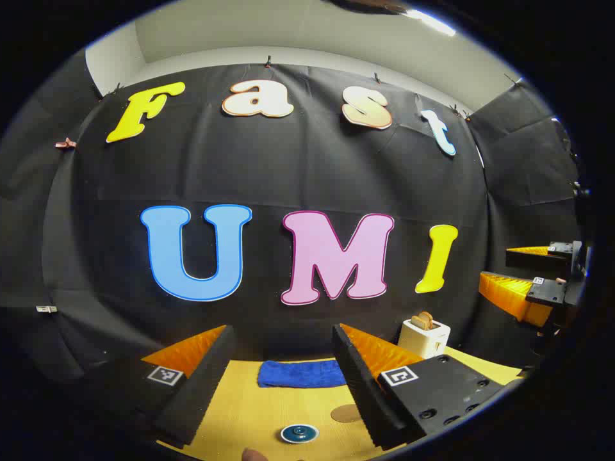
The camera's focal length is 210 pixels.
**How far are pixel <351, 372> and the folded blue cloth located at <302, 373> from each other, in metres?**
0.644 metres

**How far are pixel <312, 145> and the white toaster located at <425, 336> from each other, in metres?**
0.776 metres

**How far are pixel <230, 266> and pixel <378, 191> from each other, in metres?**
0.489 metres

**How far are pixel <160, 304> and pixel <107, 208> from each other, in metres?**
0.375 metres

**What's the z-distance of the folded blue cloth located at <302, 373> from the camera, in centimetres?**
53.5 centimetres

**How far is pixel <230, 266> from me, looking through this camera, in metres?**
0.490 metres

